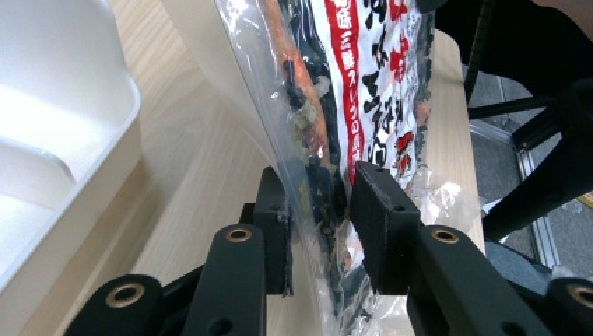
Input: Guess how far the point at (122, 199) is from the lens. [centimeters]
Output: 17.9 cm
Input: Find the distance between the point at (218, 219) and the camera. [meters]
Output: 0.188 m
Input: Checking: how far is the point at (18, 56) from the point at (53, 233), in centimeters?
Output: 11.1 cm
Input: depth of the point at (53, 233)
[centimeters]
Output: 11.9 cm
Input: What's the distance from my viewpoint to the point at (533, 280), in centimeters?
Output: 29.7 cm
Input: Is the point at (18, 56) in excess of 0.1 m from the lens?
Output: Yep
